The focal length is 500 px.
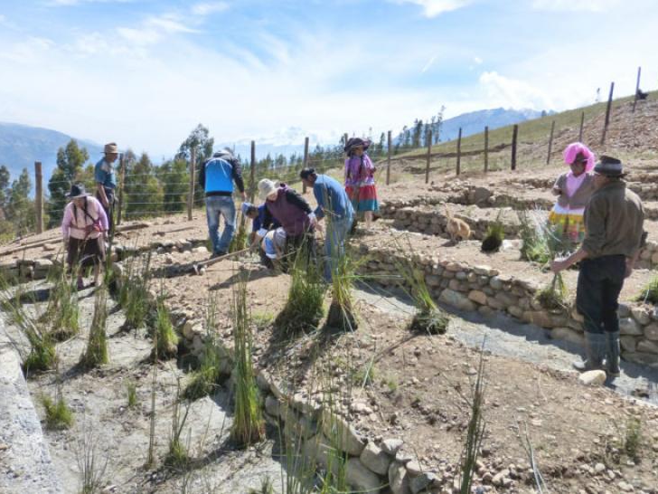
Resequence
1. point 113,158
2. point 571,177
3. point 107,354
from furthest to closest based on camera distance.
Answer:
point 113,158, point 571,177, point 107,354

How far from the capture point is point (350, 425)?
318 centimetres

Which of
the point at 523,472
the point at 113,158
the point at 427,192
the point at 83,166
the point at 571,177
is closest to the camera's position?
the point at 523,472

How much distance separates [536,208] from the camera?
915 cm

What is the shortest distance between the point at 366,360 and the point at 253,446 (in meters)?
1.03

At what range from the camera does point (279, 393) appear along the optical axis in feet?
12.3

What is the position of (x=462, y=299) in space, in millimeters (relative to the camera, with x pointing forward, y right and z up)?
(6188, 1636, -639)

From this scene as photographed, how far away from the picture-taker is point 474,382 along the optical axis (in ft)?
11.2

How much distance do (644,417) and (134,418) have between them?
11.6 feet

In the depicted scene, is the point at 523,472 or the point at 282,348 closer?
the point at 523,472

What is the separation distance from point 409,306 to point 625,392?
105 inches

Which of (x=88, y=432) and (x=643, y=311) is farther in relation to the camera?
(x=643, y=311)

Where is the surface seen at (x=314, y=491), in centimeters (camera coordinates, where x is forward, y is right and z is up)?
(270, -8, -132)

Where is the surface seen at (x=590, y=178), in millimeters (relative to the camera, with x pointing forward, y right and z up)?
(5476, 2824, 737)

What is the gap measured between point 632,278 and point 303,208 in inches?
150

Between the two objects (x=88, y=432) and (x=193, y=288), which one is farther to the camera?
(x=193, y=288)

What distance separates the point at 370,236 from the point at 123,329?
13.1ft

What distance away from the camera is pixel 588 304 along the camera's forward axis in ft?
13.4

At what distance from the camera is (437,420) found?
124 inches

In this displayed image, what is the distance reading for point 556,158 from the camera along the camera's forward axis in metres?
24.1

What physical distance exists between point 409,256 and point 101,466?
444 cm

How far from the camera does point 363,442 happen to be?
121 inches

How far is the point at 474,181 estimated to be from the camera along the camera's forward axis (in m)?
14.9
